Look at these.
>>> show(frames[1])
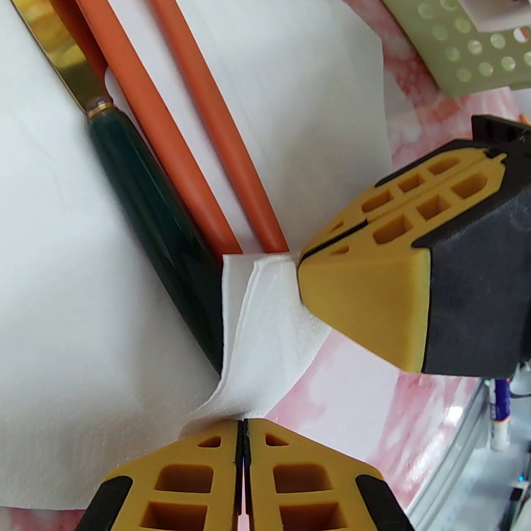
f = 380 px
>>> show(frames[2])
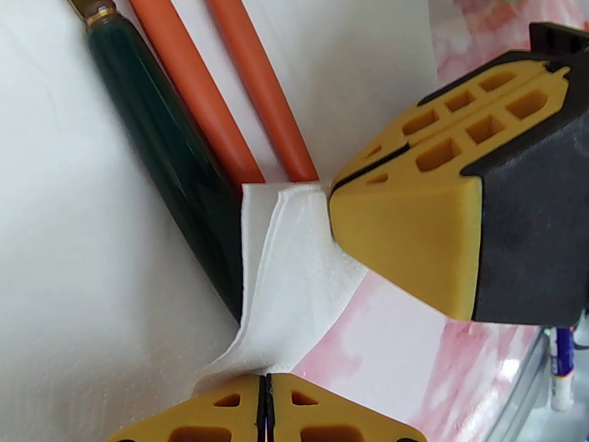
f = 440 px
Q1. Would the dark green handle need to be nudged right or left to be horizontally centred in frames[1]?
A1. right

